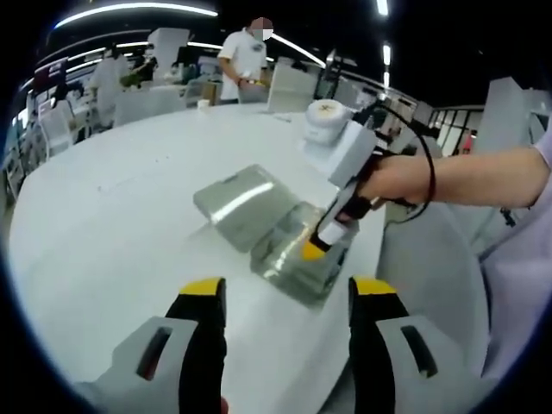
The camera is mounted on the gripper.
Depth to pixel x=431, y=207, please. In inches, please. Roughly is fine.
Roughly 12 in
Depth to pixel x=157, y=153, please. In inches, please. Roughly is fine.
Roughly 18 in
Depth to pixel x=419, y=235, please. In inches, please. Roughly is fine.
Roughly 12 in
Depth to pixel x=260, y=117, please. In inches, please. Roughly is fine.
Roughly 41 in
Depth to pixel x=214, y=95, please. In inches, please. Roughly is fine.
Roughly 106 in
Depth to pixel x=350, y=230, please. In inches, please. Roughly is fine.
Roughly 7 in
